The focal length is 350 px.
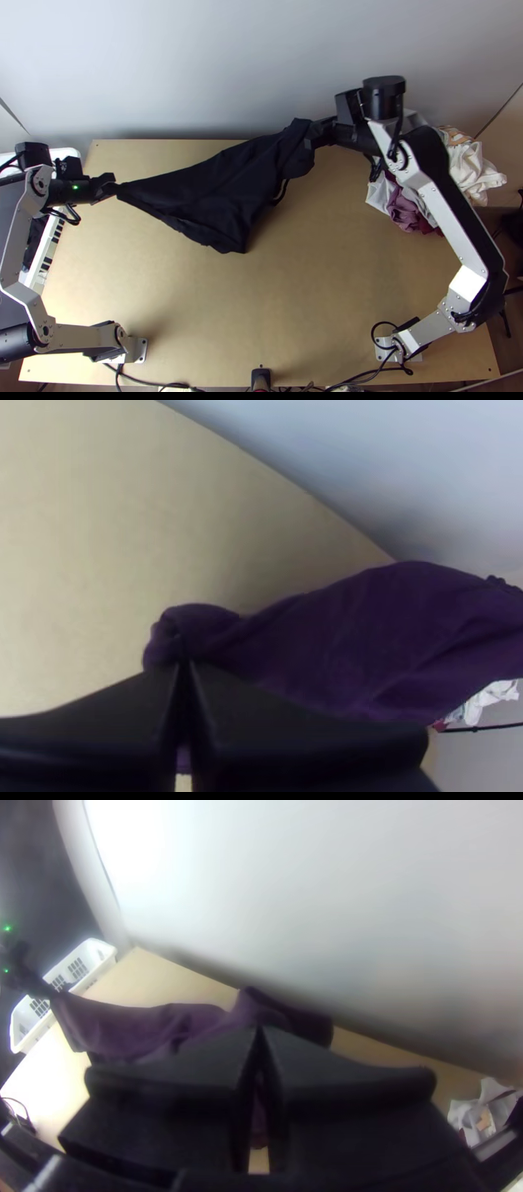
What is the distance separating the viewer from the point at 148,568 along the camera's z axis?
12.26 inches

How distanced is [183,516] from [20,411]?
0.203 metres

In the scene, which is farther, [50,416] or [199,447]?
[199,447]

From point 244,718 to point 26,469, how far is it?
29.8cm

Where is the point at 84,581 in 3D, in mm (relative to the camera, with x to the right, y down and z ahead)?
(-146, -12, 264)

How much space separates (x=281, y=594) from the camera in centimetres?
44.1

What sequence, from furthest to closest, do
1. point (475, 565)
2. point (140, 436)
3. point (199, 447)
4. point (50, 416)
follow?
point (475, 565)
point (199, 447)
point (140, 436)
point (50, 416)

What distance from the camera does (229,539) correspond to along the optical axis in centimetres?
39.5

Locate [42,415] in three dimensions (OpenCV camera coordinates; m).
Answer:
(-0.201, -0.175, 0.252)

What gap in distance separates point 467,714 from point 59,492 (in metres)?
0.911

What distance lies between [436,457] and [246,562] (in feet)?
1.510

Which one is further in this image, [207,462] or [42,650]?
[207,462]

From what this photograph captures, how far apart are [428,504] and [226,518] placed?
0.550 meters

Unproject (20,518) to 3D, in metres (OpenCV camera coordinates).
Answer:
(-0.192, -0.063, 0.230)

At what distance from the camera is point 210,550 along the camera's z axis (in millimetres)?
370

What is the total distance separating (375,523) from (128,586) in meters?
0.672

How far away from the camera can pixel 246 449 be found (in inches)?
22.94

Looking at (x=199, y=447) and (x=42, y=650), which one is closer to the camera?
(x=42, y=650)

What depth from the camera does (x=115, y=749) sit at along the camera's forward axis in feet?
0.120

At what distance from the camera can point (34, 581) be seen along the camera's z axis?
23.2 cm

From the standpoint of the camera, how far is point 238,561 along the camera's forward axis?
0.398 metres

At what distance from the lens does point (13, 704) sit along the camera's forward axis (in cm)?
20.3

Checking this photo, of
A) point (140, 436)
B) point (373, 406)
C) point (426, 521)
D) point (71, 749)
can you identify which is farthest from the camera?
point (426, 521)
